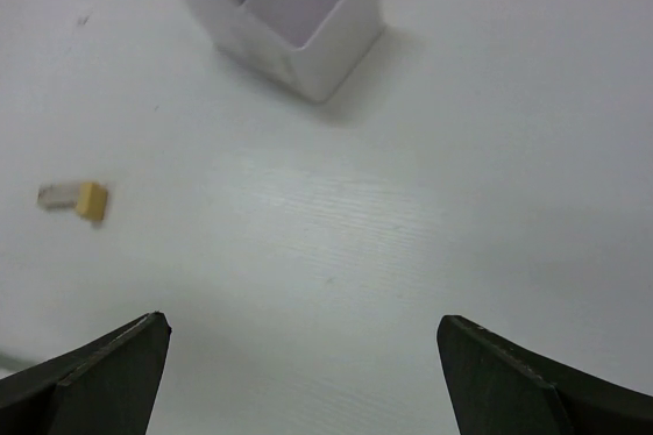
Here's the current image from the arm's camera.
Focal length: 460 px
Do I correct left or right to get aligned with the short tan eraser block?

left

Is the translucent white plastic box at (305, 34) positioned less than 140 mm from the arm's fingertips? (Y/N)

N

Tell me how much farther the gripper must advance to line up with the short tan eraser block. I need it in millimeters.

228 mm

